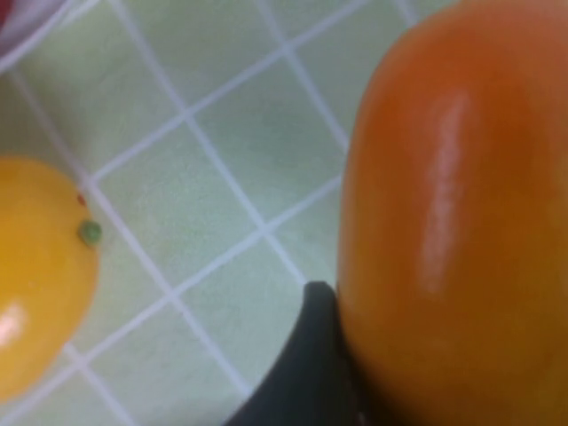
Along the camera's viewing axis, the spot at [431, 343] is 7.1 centimetres out.
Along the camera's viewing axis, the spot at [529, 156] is 6.3 centimetres out.
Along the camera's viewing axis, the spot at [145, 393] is 20.2 centimetres out.
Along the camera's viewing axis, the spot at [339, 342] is 8.9 centimetres out.
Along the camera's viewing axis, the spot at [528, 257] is 6.3 centimetres out.
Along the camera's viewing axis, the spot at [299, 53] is 19.7 centimetres out.
